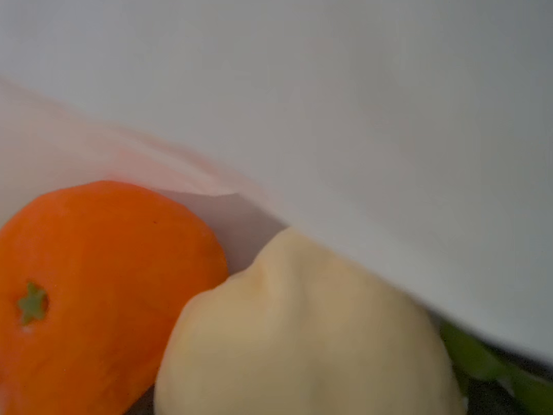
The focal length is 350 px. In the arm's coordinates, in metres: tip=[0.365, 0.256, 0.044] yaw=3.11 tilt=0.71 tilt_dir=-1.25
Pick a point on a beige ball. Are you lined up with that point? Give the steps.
Beige ball: at (309, 370)
Where the gripper would land if lowered straight down: (321, 391)
Gap right in the image ≈ 0.004 m
Gap up in the image ≈ 0.011 m
Image right, in the arm's axes = (cos(yaw), sin(yaw)) = (cos(3.11), sin(3.11)) = (-1.000, 0.032)
Image up, in the arm's axes = (-sin(yaw), cos(yaw)) = (-0.032, -1.000)
Move = gap right × image right + gap up × image up = 0.004 × (-1.000, 0.032) + 0.011 × (-0.032, -1.000) = (-0.004, -0.011) m
Target = tip + move = (0.365, 0.256) + (-0.004, -0.011) = (0.361, 0.245) m
Distance to move = √((-0.004)² + (-0.011)²) = 0.012 m
Lined up (within 0.02 m)? 0.012 < 0.02, so yes
